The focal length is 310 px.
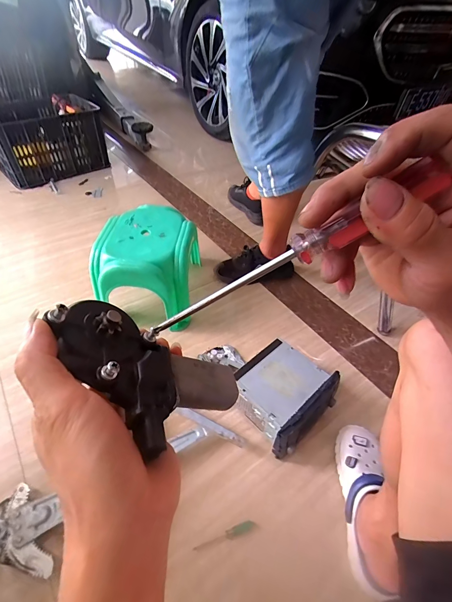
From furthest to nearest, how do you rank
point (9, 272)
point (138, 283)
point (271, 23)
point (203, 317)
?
point (9, 272)
point (203, 317)
point (138, 283)
point (271, 23)

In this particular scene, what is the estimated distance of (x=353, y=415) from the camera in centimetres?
78.1

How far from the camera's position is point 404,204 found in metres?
0.147

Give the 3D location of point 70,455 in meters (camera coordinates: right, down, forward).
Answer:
(-0.077, 0.077, 0.152)

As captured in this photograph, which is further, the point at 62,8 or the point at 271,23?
the point at 62,8

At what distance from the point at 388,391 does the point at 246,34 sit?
865 millimetres

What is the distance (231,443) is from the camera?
68.5cm

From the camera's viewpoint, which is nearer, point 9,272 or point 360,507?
point 360,507

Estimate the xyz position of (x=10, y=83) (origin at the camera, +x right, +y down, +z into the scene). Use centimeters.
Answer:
(-103.2, -104.2, 145.9)

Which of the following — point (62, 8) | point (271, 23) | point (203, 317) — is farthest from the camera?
point (62, 8)

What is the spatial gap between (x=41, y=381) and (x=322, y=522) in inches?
26.87

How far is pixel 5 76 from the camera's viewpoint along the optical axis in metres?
1.442

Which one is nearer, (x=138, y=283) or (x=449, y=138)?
(x=449, y=138)

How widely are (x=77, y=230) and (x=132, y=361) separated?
118.3 cm

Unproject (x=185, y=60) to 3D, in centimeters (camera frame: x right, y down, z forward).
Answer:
(-21.3, -125.7, 159.1)

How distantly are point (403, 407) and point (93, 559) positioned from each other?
1.235ft

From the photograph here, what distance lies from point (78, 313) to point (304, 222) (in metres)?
0.162

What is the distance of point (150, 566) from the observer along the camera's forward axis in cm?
16.1

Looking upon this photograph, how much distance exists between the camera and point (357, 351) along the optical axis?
898 millimetres

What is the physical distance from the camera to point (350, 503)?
0.575 meters

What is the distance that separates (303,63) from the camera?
584 millimetres

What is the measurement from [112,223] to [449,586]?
958mm

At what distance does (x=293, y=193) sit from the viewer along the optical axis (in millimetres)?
812
